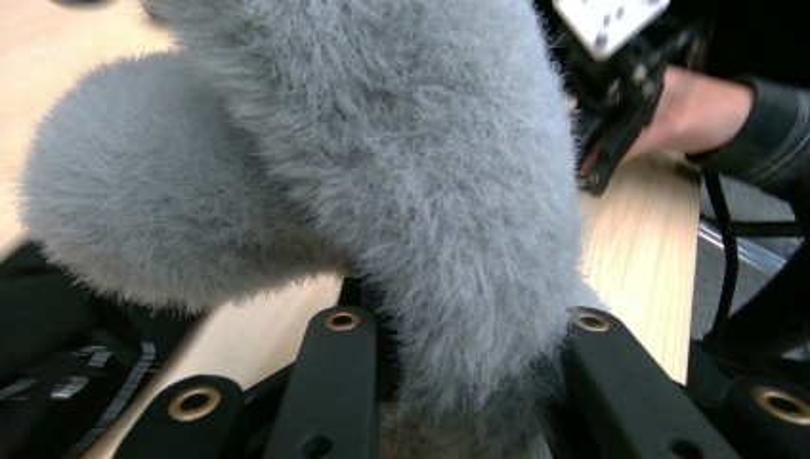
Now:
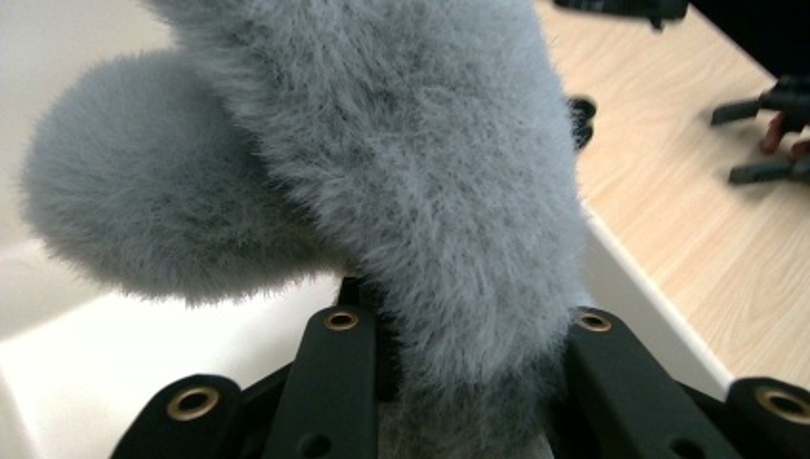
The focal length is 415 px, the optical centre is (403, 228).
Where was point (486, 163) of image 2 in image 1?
moved
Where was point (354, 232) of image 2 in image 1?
moved
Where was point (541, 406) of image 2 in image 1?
moved
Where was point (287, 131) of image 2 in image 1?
moved
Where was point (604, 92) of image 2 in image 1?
hidden
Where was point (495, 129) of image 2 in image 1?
moved
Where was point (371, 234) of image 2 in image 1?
moved
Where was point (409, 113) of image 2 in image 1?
moved
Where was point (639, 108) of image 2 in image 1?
hidden
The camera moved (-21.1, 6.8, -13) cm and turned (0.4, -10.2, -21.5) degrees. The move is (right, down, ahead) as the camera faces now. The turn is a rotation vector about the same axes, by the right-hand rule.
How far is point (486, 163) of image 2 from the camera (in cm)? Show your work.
Match in image 1: it moved, so can't triangulate
Depth by eye ≈ 6.9 cm
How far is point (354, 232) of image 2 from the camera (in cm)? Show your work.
Match in image 1: it moved, so can't triangulate
Depth by eye ≈ 7.1 cm
